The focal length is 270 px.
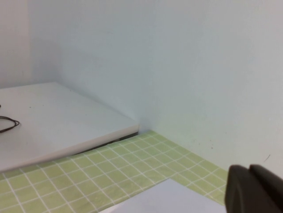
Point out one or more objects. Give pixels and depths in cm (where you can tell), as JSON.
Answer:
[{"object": "white slab", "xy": [57, 119], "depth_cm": 93.9}, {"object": "book", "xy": [163, 197], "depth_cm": 57.9}, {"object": "black cable", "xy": [9, 124]}]

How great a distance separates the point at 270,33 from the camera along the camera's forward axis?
55.7 centimetres

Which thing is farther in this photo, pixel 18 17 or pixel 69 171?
pixel 18 17

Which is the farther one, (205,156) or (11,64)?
(11,64)

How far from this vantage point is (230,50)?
627mm

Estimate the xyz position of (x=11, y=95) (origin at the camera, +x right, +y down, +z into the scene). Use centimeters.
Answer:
(-54.8, -7.3, 114.4)

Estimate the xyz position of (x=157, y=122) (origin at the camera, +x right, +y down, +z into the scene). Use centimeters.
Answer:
(5.3, 3.1, 85.5)

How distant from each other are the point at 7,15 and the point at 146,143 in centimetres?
93.8

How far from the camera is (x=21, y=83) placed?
1.389m

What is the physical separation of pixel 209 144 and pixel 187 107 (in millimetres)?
114

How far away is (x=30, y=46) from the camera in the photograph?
136.6 cm

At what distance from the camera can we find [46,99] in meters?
1.119

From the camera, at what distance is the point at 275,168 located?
0.610 meters

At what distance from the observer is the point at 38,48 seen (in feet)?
4.331

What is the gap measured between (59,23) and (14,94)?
1.168ft

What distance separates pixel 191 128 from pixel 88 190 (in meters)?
0.332

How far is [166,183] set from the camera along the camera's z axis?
622 millimetres

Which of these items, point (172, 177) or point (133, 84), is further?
point (133, 84)
